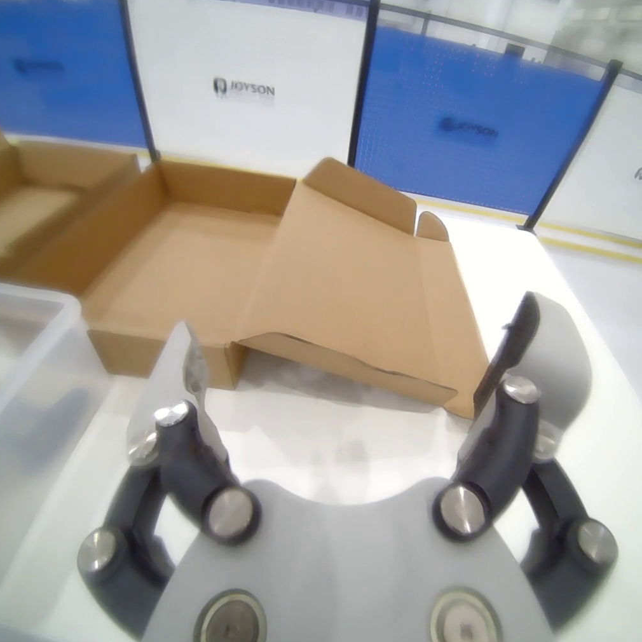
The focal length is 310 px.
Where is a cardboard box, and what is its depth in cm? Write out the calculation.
Position in the image: (324, 272)
Opposite edges: (47, 245), (466, 296)
Size in the image = √((466 − 47)² + (296 − 245)²) = 422 px
Physical size ≈ 49.0 cm
Distance from the camera = focal length × physical size ÷ size in the image = 310 × 49.0 ÷ 422 = 36.0 cm
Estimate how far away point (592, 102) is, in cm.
190.3
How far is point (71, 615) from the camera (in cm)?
16.5
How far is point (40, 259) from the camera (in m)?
0.285
